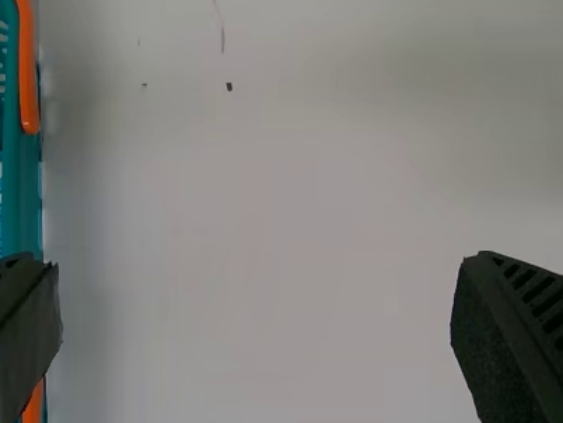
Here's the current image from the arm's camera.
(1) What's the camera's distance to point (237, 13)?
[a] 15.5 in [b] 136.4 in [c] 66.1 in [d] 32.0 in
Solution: [a]
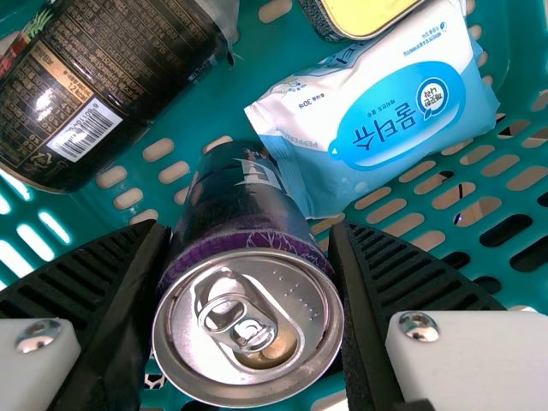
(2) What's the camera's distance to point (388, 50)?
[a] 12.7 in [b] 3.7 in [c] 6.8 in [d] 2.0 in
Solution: [c]
